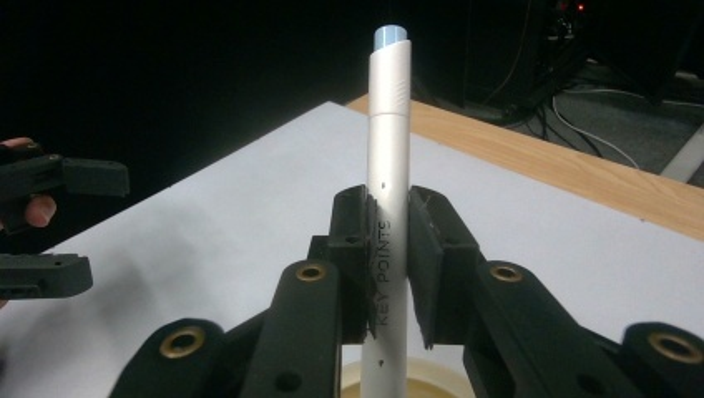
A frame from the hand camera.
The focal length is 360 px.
Give the 3D distance separating the spot at pixel <123, 214> and the spot at pixel <132, 92>.
A: 349 millimetres B: 244 millimetres
B
What's the camera-distance offset of the spot at pixel <625, 42> beyond the spot at pixel <638, 194>?
A: 639 millimetres B: 1134 millimetres C: 3568 millimetres D: 2011 millimetres
B
What depth does the camera see the spot at pixel <547, 33> at?
A: 1452 millimetres B: 3046 millimetres
A
which is deeper the spot at pixel <123, 214> or the spot at pixel <132, 92>
A: the spot at pixel <123, 214> B: the spot at pixel <132, 92>
B
Figure out whether the spot at pixel <25, 196> or the spot at pixel <62, 85> is nearer the camera.
A: the spot at pixel <25, 196> B: the spot at pixel <62, 85>
A
